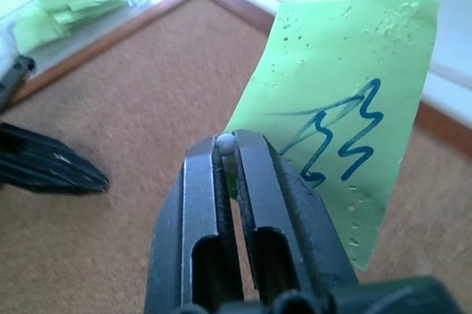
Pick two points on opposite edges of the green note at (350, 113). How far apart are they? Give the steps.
Physical span ≈ 5.3 cm
Opposite edges: (250, 81), (409, 133)
Span in the image = √((409 - 250)² + (133 - 81)²) = 167 px
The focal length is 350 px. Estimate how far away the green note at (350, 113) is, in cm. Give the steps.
Distance = focal length × physical span / span in the image = 350 × 5.3 / 167 = 11.1 cm
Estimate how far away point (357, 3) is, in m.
0.11
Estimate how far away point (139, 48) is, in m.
0.29
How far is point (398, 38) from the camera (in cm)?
10.3
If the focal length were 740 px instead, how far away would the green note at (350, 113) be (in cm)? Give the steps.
Distance = focal length × physical span / span in the image = 740 × 5.3 / 167 = 23.5 cm
